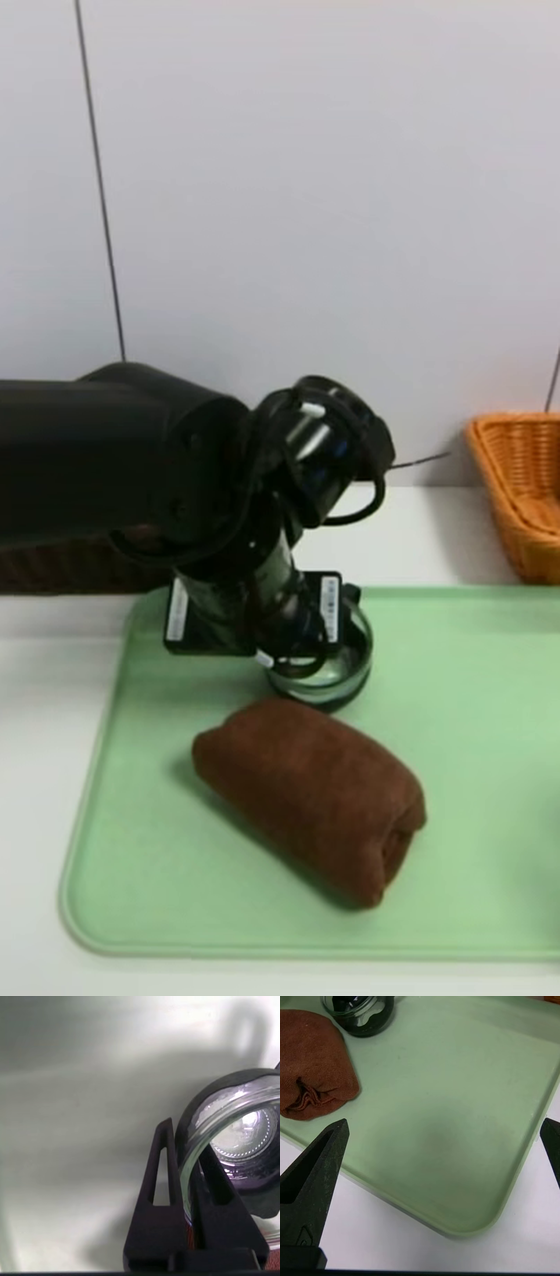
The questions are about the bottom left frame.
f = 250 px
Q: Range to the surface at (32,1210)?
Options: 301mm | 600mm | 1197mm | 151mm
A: 151mm
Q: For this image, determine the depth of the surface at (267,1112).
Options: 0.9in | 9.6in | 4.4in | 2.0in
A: 4.4in
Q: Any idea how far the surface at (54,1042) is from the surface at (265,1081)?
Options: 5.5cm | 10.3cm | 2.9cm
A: 10.3cm
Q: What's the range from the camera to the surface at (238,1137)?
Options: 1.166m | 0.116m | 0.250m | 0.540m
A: 0.116m
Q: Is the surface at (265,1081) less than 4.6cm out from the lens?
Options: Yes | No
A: No
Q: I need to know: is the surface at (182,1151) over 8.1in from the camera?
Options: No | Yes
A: No
